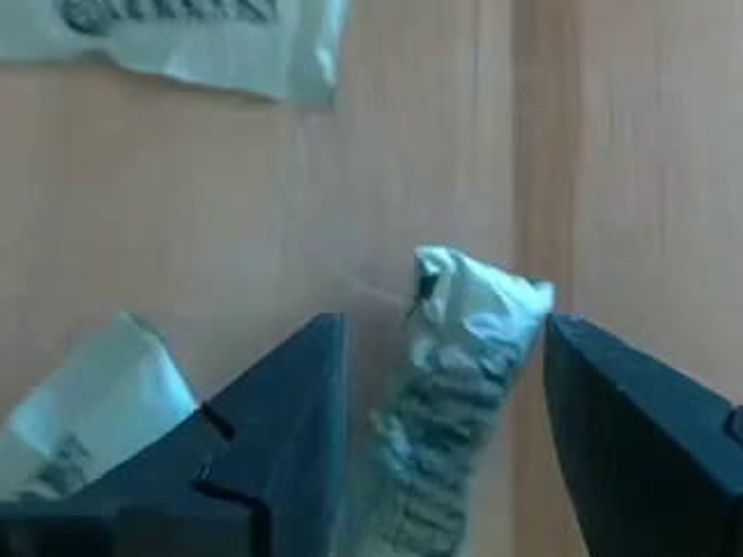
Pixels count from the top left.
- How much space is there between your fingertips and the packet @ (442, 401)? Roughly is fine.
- 0.01 meters.
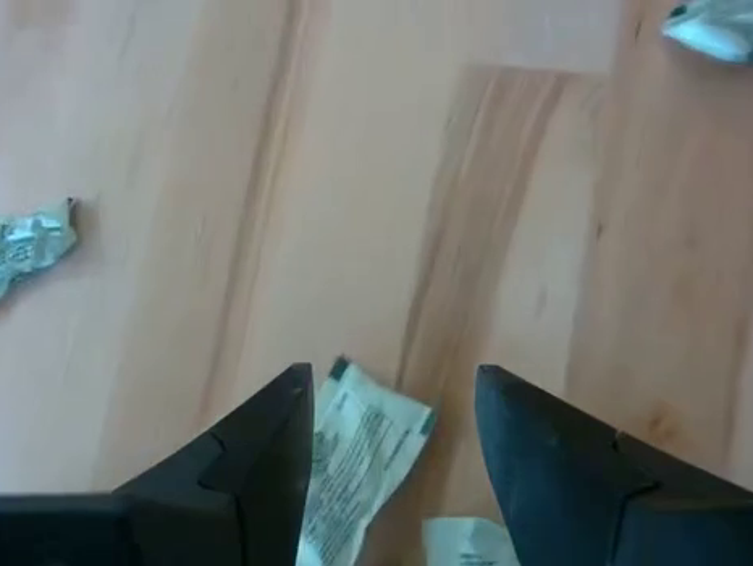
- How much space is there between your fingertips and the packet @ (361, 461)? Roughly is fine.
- 0.04 meters.
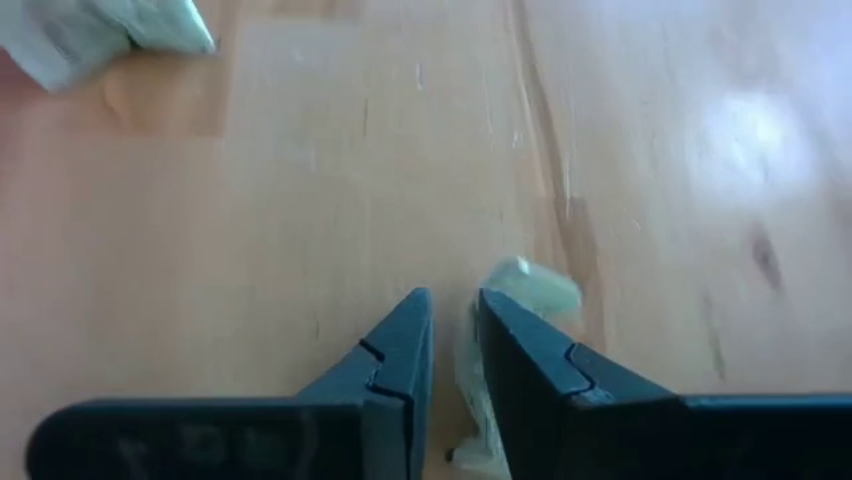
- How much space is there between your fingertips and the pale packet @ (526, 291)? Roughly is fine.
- 0.02 meters.
